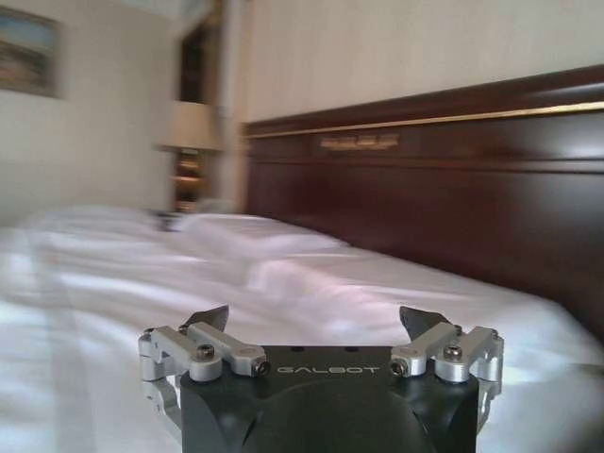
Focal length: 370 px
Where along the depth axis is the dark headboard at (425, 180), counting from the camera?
1.138 meters.
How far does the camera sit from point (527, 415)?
0.564 meters.
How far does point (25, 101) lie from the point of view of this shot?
2.880 meters.
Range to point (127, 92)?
3.257 meters.
